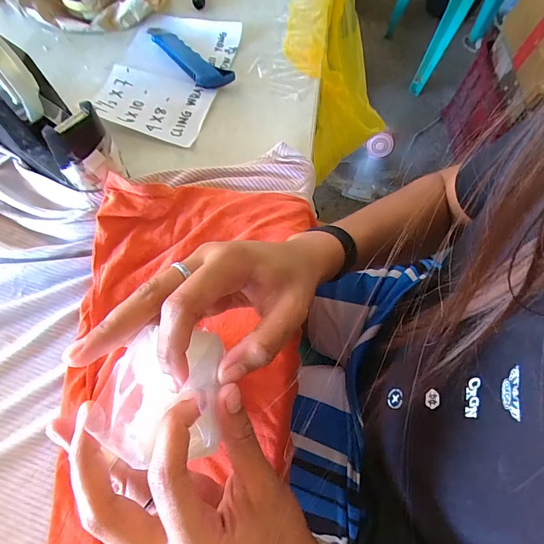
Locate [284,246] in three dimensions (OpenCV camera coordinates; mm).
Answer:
(9, -18, 254)

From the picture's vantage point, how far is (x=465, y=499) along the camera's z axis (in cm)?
21.9

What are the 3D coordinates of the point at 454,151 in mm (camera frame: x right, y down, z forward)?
(685, -453, 1346)

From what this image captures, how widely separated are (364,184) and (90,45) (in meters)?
0.965

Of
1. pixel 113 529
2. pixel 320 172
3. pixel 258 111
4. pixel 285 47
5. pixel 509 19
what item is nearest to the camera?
pixel 113 529

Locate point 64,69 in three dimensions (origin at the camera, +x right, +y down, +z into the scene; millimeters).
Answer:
(-255, -249, 442)

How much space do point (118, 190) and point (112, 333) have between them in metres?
0.180

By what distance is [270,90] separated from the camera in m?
0.443

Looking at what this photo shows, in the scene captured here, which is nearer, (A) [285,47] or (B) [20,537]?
(B) [20,537]

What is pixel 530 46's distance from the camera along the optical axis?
924 millimetres

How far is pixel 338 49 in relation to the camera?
63.1 centimetres

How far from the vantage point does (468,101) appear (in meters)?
1.199

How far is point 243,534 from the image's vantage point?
6.96 inches

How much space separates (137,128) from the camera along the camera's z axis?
0.403 m

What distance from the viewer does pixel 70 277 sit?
330 millimetres

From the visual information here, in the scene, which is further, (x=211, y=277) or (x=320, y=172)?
(x=320, y=172)

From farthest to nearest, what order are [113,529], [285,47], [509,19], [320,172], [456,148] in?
[456,148]
[509,19]
[320,172]
[285,47]
[113,529]

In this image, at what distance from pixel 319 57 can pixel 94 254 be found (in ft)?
1.252

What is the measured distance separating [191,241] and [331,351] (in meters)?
0.290

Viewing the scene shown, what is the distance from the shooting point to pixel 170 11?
1.671 feet

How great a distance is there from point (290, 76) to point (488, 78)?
1.046 m

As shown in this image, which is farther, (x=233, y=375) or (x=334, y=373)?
(x=334, y=373)

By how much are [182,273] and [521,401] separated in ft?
0.676
